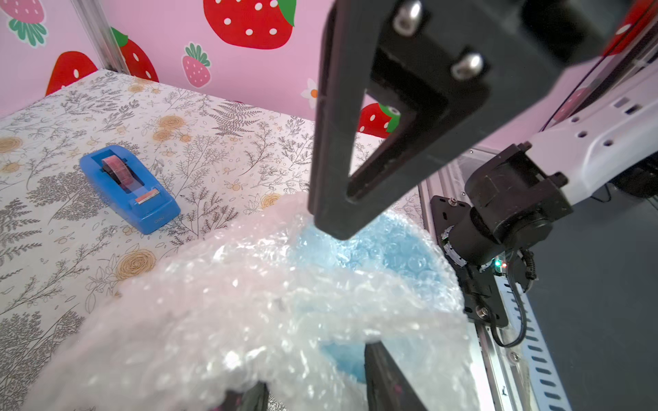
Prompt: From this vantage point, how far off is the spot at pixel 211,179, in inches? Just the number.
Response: 14.2

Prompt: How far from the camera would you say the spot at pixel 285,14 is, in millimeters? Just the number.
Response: 420

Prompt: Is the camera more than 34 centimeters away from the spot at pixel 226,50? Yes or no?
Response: yes

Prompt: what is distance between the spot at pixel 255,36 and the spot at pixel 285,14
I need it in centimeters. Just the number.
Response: 7.5

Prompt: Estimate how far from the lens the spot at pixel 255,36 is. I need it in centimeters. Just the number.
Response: 45.2

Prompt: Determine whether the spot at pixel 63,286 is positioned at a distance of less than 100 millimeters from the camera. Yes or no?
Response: no

